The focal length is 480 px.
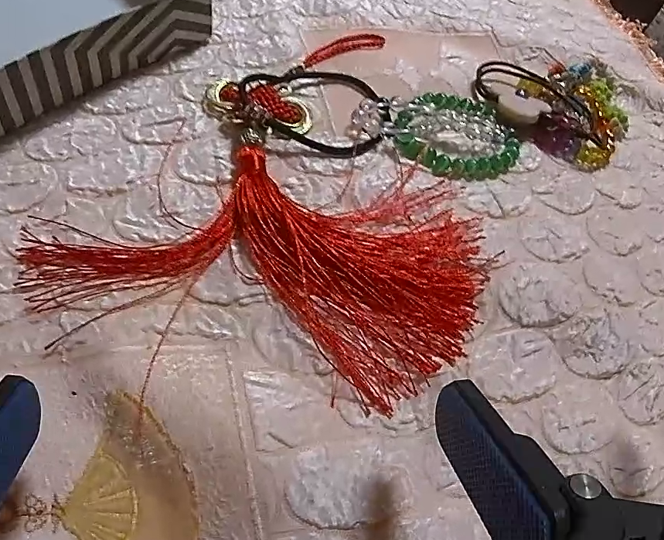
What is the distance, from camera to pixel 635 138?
271 millimetres

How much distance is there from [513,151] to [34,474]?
247 millimetres

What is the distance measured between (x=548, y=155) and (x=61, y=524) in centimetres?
27.1

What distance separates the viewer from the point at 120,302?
153 millimetres

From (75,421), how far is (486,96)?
0.25 m

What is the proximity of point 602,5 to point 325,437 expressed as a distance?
20.62 inches

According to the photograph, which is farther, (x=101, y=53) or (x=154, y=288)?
(x=101, y=53)

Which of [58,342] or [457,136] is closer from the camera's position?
[58,342]

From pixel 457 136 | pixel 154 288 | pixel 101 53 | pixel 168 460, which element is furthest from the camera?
pixel 457 136

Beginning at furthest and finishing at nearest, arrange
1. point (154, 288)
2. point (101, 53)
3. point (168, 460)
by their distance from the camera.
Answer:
1. point (101, 53)
2. point (154, 288)
3. point (168, 460)

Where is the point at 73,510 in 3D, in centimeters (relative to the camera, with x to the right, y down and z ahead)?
(-7.4, 7.5, 11.5)

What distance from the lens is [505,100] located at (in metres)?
0.24

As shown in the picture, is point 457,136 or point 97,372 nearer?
point 97,372

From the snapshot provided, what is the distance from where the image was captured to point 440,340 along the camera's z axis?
16.8 cm

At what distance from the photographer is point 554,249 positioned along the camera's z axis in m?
0.20

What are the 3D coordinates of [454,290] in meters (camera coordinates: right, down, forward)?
(0.047, 0.008, 0.180)

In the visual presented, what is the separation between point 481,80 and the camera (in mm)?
259

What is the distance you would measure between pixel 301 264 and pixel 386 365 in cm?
4.7

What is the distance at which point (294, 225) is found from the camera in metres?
0.18

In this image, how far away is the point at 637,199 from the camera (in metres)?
0.23

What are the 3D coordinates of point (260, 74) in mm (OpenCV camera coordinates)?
(-31, -91, 208)

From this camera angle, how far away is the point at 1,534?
0.10 meters

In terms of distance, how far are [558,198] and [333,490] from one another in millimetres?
174
